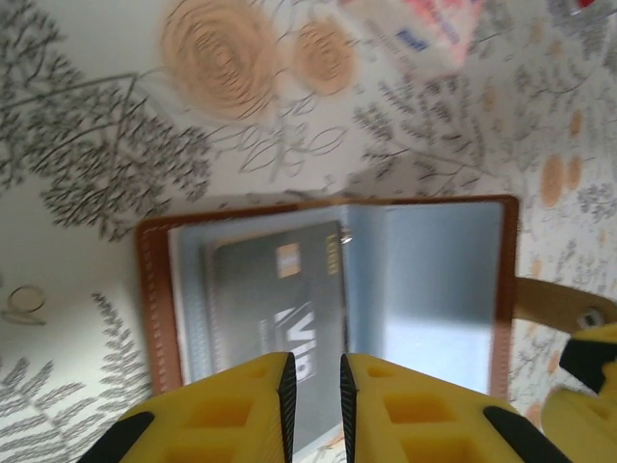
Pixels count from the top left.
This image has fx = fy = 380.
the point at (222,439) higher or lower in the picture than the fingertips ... lower
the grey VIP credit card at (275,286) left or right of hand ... left
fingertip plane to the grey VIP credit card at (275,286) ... 1.5 in
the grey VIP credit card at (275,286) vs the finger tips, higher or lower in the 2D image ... higher
